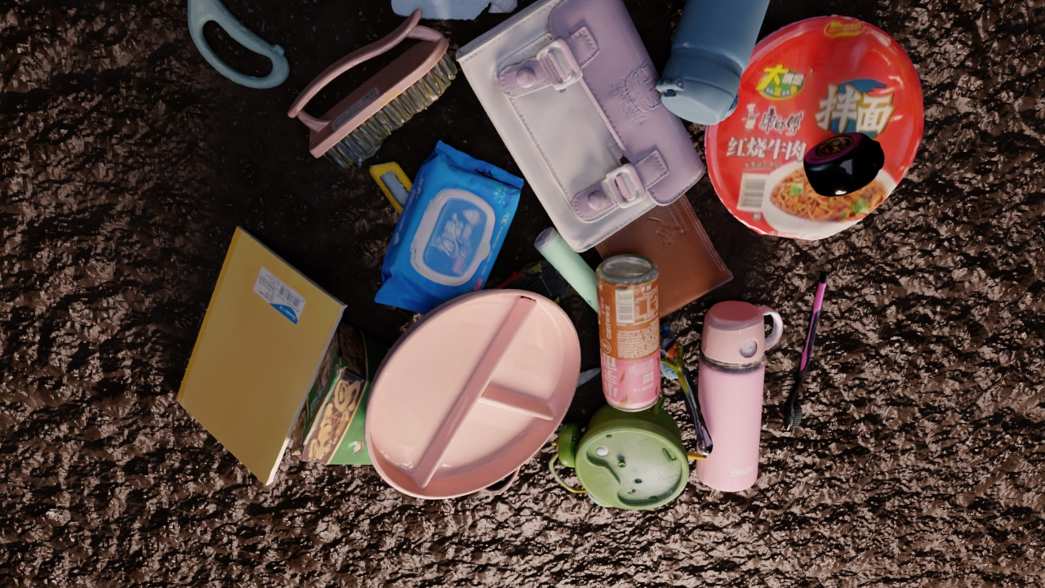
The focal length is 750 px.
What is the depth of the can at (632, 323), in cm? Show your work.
Edge pixels: (626, 254), (631, 411)
True size parallel to the image plane ~ 15.0 cm
Apparent size = sqrt((631 - 626)**2 + (411 - 254)**2) = 157 px
Depth = focal length * true size / apparent size = 750 * 15.0 / 157 = 71.7 cm
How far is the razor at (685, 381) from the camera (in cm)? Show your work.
Edge pixels: (660, 330), (707, 455)
True size parallel to the image plane ~ 13.6 cm
Apparent size = sqrt((707 - 660)**2 + (455 - 330)**2) = 134 px
Depth = focal length * true size / apparent size = 750 * 13.6 / 134 = 76.1 cm
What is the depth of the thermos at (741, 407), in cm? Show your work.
Edge pixels: (747, 302), (714, 489)
True size parallel to the image plane ~ 19.8 cm
Apparent size = sqrt((747 - 714)**2 + (489 - 302)**2) = 190 px
Depth = focal length * true size / apparent size = 750 * 19.8 / 190 = 78.2 cm
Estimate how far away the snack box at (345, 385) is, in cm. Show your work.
Edge pixels: (346, 324), (326, 464)
True size parallel to the image plane ~ 13.9 cm
Apparent size = sqrt((346 - 326)**2 + (464 - 324)**2) = 141 px
Depth = focal length * true size / apparent size = 750 * 13.9 / 141 = 73.9 cm
